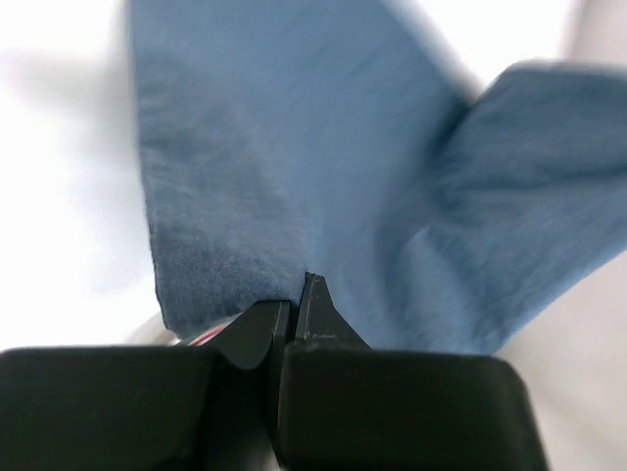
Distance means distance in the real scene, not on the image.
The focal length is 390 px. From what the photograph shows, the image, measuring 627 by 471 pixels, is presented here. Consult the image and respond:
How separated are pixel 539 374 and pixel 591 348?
0.11m

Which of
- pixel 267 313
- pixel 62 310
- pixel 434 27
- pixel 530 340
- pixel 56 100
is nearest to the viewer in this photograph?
pixel 267 313

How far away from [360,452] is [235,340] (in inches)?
2.27

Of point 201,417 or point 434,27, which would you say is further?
point 434,27

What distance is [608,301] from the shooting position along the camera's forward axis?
65.4 cm

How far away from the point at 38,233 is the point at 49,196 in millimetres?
23

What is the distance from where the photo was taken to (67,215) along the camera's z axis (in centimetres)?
23.5

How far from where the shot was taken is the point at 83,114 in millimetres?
226

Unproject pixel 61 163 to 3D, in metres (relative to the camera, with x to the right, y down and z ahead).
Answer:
(-0.150, -0.045, 0.226)

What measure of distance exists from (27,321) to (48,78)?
0.484 feet

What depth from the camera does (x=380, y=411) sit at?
31mm

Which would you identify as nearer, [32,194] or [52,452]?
[52,452]

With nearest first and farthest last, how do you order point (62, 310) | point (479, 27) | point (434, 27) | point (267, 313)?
point (267, 313) → point (62, 310) → point (434, 27) → point (479, 27)

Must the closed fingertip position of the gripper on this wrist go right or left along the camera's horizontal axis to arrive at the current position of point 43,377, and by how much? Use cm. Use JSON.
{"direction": "left", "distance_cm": 1.7}

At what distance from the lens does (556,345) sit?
716 millimetres

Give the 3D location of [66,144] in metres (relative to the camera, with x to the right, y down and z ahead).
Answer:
(-0.146, -0.056, 0.225)

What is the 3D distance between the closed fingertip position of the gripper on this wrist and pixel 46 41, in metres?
0.20

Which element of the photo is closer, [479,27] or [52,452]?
[52,452]

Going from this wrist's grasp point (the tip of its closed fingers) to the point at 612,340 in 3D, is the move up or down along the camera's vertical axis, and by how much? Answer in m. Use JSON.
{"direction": "down", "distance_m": 0.156}

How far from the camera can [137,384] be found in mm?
32

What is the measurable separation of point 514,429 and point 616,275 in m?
0.79

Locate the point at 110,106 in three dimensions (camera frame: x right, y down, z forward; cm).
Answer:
(-12.5, -8.1, 23.4)

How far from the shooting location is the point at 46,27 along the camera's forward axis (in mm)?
206

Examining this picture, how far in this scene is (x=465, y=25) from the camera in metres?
0.43

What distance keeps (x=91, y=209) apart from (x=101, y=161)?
3.1 cm

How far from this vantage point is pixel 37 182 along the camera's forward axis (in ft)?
0.73

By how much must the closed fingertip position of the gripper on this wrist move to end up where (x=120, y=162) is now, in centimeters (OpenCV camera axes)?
(-11.8, -6.6, 9.6)
